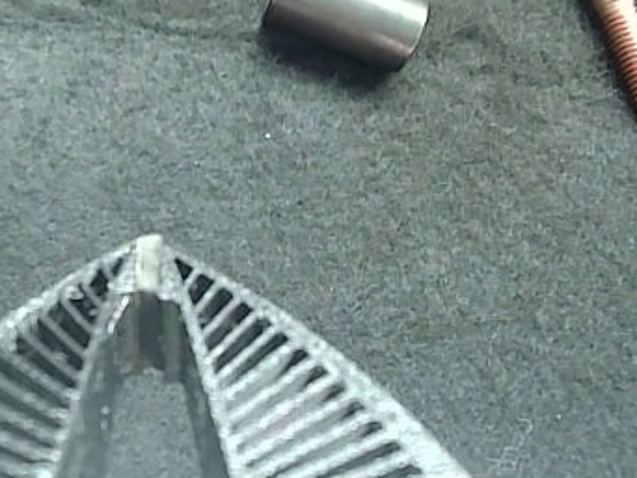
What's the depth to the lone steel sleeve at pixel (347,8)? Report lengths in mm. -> 179
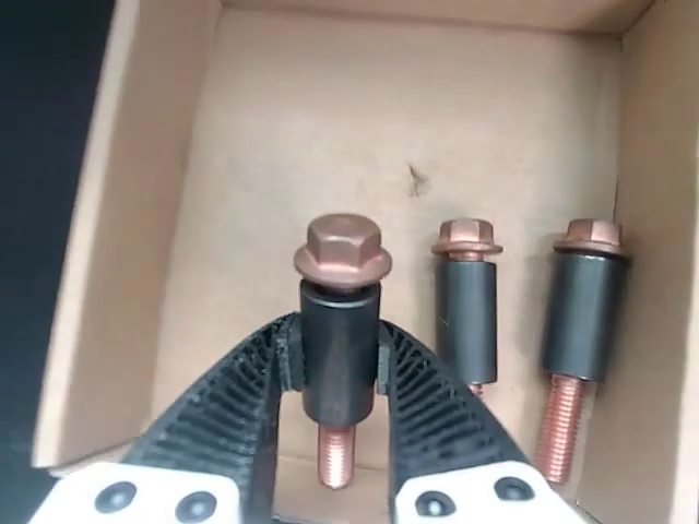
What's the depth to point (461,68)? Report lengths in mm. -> 170
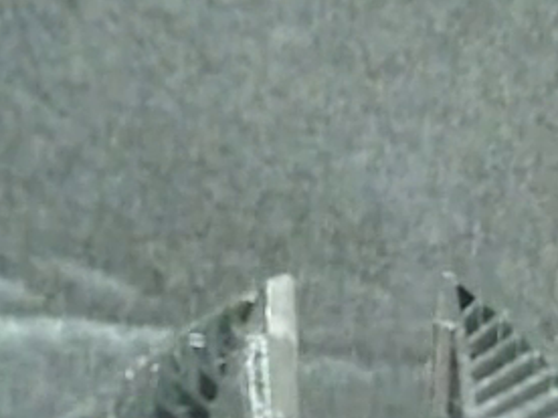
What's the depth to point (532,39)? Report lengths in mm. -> 127
